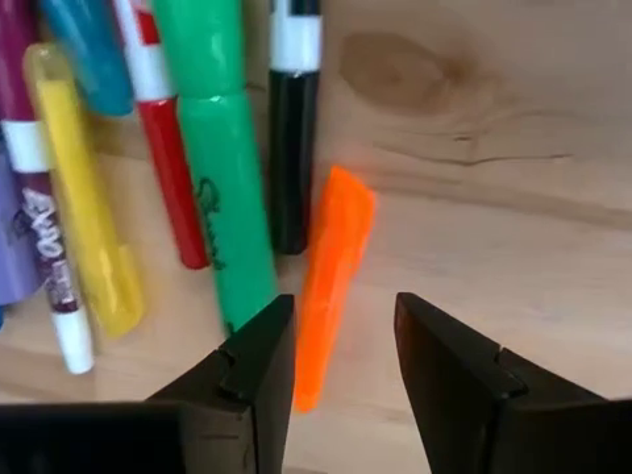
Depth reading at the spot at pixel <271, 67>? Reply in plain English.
Looks like 9.4 centimeters.

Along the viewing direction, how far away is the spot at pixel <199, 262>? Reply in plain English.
I'd estimate 12.0 centimeters.

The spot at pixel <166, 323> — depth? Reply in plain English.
I'd estimate 14.4 centimeters.

